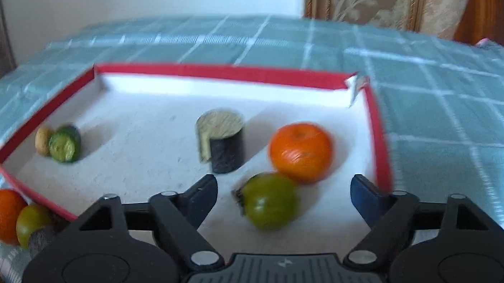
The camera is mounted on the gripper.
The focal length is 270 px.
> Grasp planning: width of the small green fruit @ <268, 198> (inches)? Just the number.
1.3
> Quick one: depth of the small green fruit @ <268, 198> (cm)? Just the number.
13.9
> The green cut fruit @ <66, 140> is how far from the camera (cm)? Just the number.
17.0
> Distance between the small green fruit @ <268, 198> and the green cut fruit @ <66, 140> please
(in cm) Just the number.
17.9
